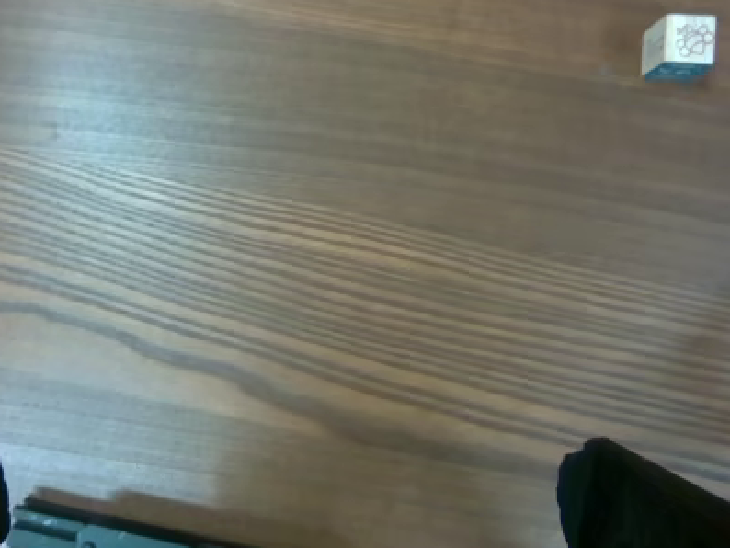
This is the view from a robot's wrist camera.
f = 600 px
**how far away is the point at x=146, y=423 from the camera in this shot
In m, please. Round it. Answer in JSON.**
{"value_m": 0.39}

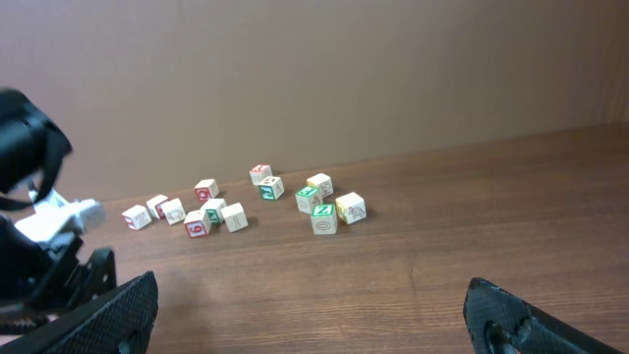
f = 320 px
**how far away is the point at x=333, y=196 from the camera in this shot
In m, please. Round it. Answer in JSON.**
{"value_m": 0.53}

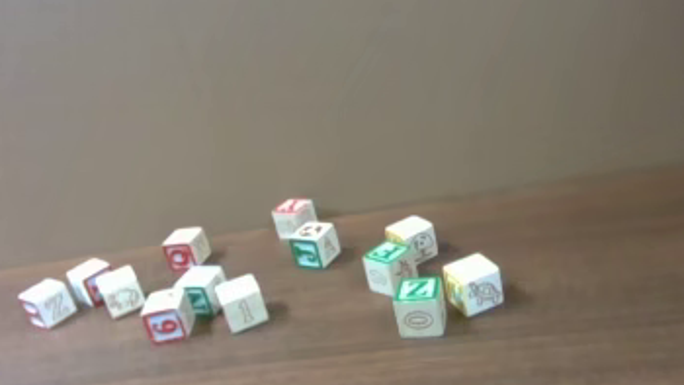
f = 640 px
**how far away is the point at x=274, y=321 from the camera in this shot
In m, please. Round it. Answer in JSON.**
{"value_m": 0.49}

